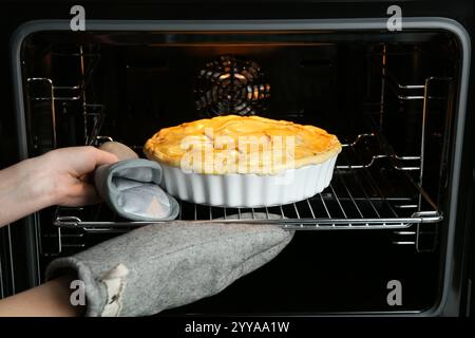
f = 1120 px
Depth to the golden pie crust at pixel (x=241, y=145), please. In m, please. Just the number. 1.366
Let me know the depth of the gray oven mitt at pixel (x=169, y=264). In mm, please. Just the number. 1226
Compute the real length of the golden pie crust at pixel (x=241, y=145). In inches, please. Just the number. 9.5
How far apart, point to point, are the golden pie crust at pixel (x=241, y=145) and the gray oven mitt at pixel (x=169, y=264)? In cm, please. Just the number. 20.9
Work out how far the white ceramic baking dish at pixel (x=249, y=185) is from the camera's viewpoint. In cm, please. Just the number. 132.3
